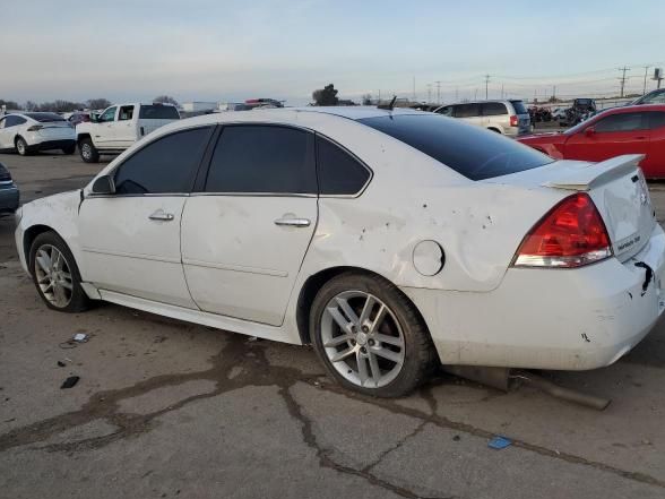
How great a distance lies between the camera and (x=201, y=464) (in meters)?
3.00

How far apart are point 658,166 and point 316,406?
396 inches

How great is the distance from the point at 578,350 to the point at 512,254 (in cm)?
52

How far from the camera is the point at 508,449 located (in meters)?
2.97

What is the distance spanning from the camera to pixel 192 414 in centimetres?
350

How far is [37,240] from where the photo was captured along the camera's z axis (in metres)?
5.35

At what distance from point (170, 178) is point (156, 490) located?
2188mm

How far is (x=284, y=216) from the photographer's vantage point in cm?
364

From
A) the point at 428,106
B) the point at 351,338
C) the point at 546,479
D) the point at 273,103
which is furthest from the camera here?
the point at 273,103

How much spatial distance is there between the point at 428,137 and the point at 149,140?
204 cm

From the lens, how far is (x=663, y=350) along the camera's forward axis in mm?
3985

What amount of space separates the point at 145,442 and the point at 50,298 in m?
2.69

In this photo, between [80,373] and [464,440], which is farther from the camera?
[80,373]

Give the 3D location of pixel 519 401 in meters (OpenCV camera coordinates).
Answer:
(1.00, 0.81, 3.44)

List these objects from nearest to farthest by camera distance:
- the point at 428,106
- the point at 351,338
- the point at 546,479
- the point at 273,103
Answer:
the point at 546,479 < the point at 351,338 < the point at 428,106 < the point at 273,103

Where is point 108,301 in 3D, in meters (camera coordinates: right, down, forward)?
(-1.80, 0.42, 5.22)

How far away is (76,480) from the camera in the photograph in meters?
2.93

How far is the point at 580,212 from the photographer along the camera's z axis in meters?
2.93

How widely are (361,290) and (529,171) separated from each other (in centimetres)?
114

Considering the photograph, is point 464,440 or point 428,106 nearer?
point 464,440

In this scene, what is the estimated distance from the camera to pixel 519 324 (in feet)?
9.74

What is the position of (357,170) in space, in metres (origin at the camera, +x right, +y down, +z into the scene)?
(0.14, -0.43, 3.48)

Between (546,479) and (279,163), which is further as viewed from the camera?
(279,163)
